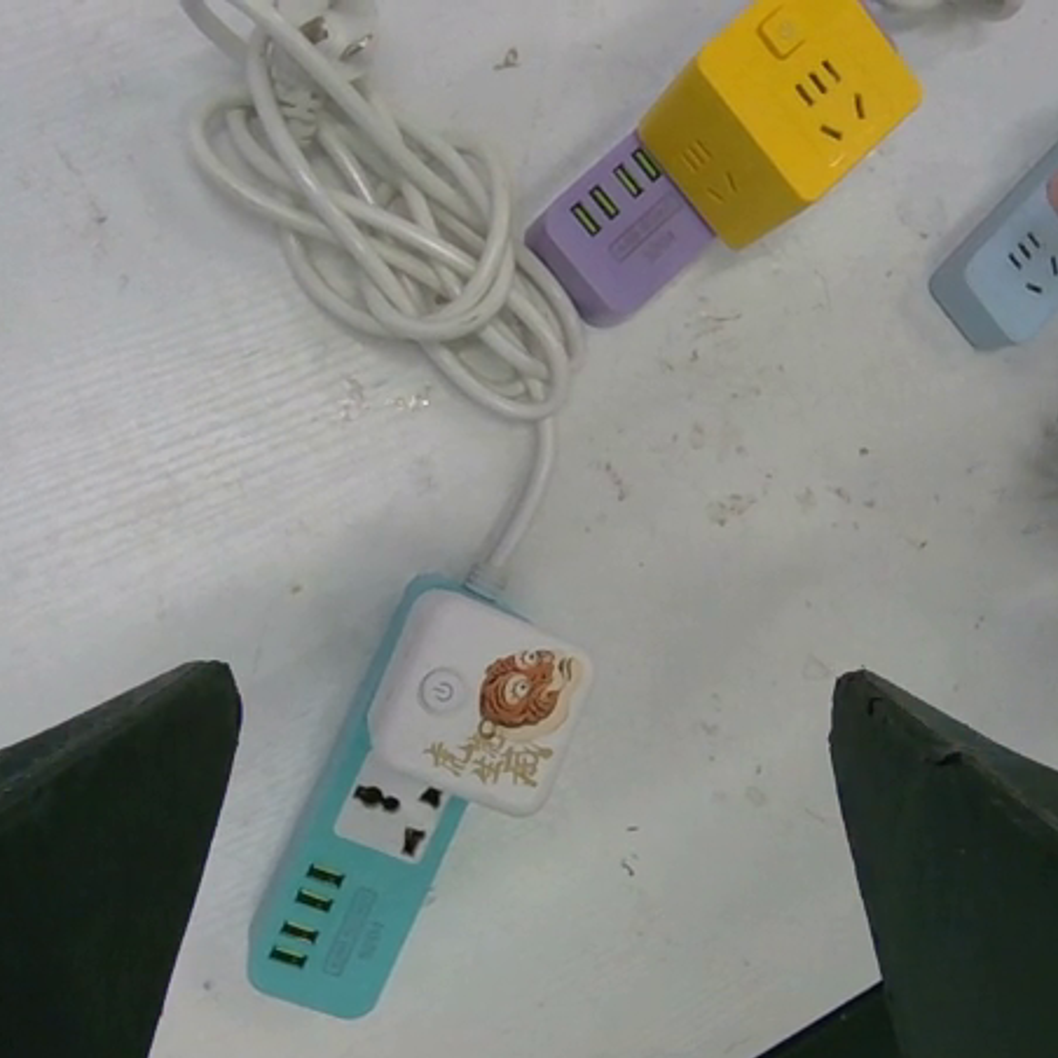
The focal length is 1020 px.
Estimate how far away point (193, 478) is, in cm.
36.5
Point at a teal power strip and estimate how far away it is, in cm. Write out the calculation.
Pixel: (375, 832)
Edge pixels: (325, 771), (455, 831)
Size in pixels = sqrt((455 - 325)^2 + (831 - 771)^2) = 143 px
Physical size ≈ 5.2 cm
Depth = focal length * physical size / size in pixels = 1020 * 5.2 / 143 = 37.1 cm
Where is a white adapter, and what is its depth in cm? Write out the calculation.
Pixel: (485, 689)
Edge pixels: (390, 666), (569, 742)
Size in pixels = sqrt((569 - 390)^2 + (742 - 666)^2) = 194 px
Physical size ≈ 5.9 cm
Depth = focal length * physical size / size in pixels = 1020 * 5.9 / 194 = 31.0 cm
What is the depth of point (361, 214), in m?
0.344
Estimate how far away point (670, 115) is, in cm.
33.8
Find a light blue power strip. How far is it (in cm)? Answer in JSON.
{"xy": [1014, 270], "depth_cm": 41.4}
